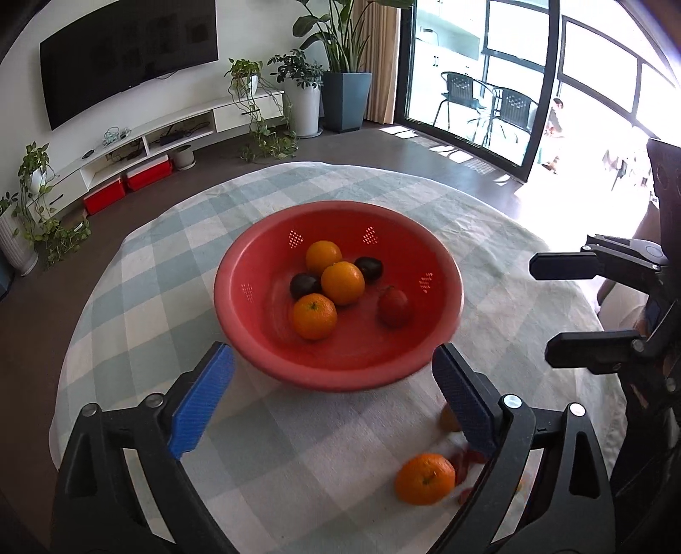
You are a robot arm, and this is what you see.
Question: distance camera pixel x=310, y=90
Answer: 1.71 m.

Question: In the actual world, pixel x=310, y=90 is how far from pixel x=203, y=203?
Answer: 1.87 m.

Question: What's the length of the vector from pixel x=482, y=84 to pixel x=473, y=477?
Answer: 2.85 m.

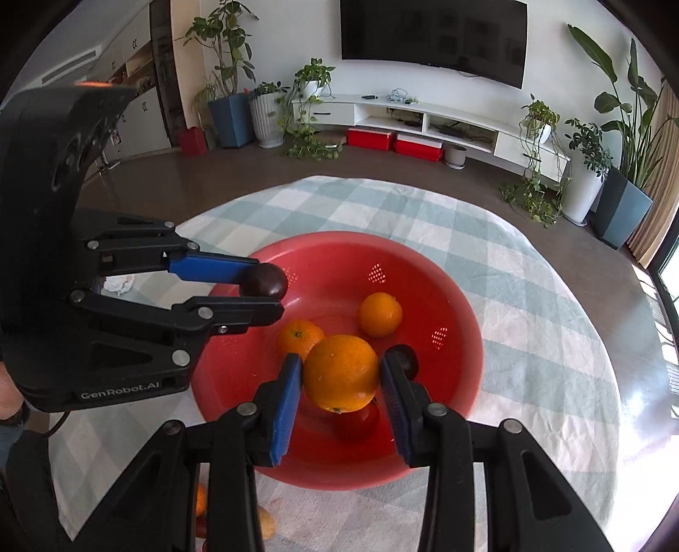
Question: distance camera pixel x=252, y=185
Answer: 1.44 m.

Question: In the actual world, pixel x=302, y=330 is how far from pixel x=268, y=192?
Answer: 0.29 m.

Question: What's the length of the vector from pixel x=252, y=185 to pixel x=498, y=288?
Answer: 1.54 m.

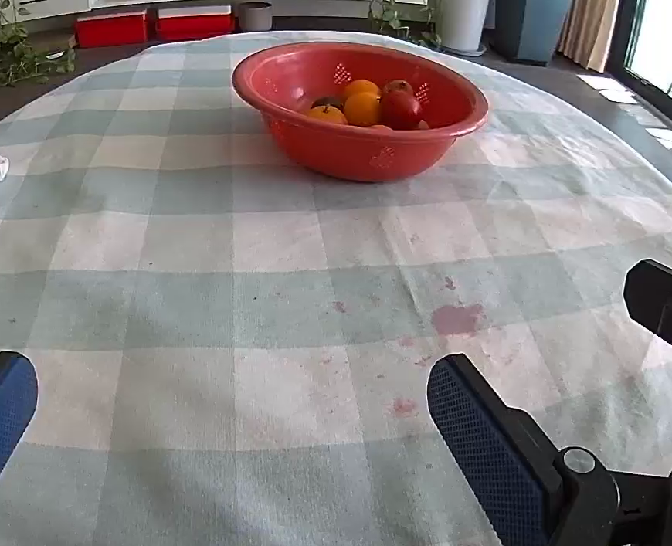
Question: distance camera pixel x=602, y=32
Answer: 2.24 m.

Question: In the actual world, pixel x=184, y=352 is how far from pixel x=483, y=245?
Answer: 0.21 m.

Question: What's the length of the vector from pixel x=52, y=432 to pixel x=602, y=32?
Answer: 3.06 m.

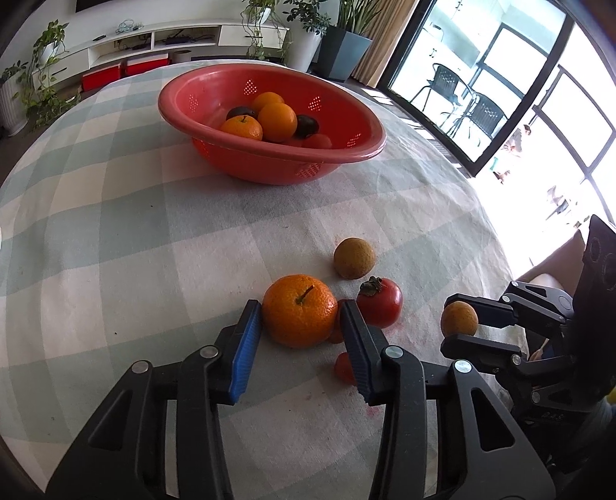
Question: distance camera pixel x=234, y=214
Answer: 0.18 m.

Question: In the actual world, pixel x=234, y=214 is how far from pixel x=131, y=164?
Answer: 0.12 m.

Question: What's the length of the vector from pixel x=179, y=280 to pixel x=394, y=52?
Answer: 3.13 m.

